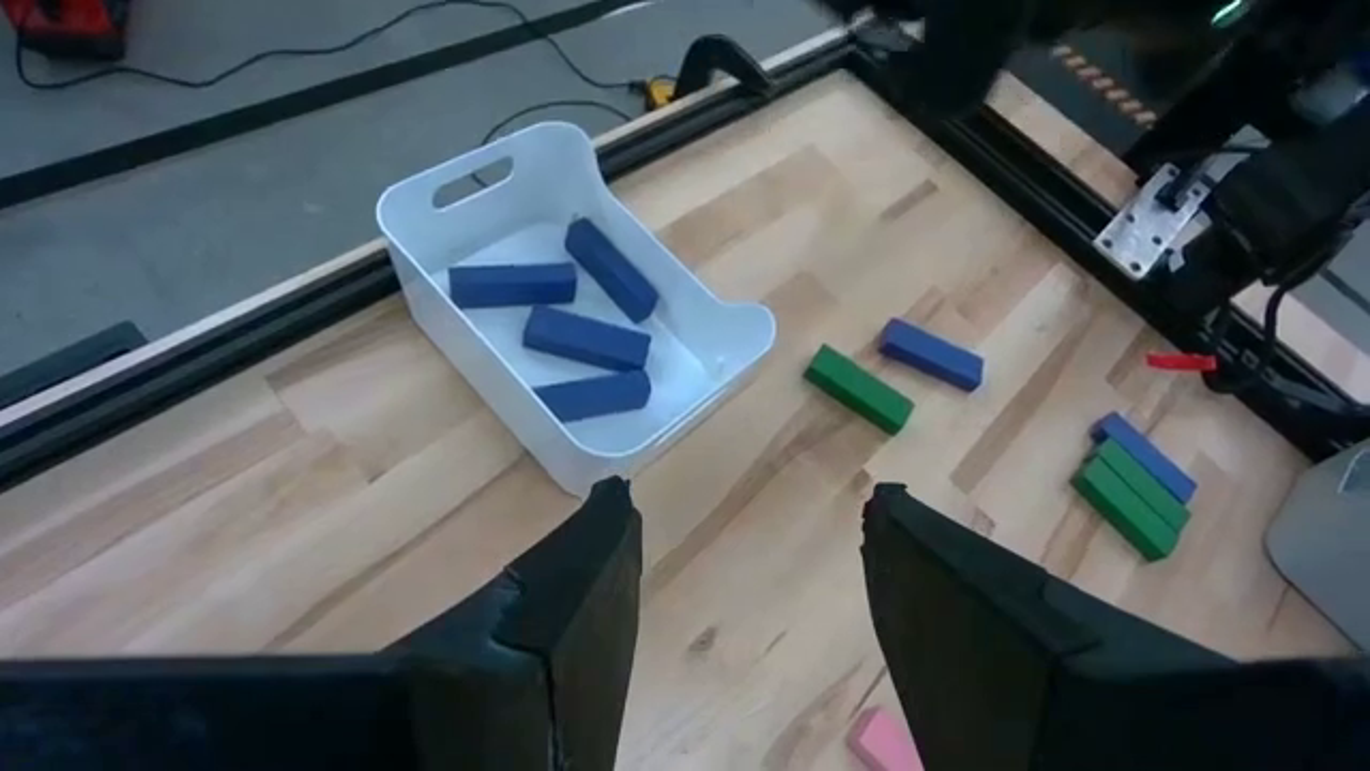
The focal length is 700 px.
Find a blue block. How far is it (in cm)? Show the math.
Pixel: (626, 285)
Edge pixels: (569, 226), (650, 312)
Size in pixels = √((650 - 569)² + (312 - 226)²) = 118 px
Actual size ≈ 7.8 cm
Distance from the camera = focal length × actual size / size in pixels = 700 × 7.8 / 118 = 46.3 cm
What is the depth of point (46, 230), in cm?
126.3
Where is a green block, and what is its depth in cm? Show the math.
Pixel: (835, 373)
Edge pixels: (814, 360), (905, 421)
Size in pixels = √((905 - 814)² + (421 - 360)²) = 110 px
Actual size ≈ 7.2 cm
Distance from the camera = focal length × actual size / size in pixels = 700 × 7.2 / 110 = 45.8 cm
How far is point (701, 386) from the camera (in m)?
0.440
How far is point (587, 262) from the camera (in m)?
0.449
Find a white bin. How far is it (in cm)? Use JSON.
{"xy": [501, 228], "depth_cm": 44.5}
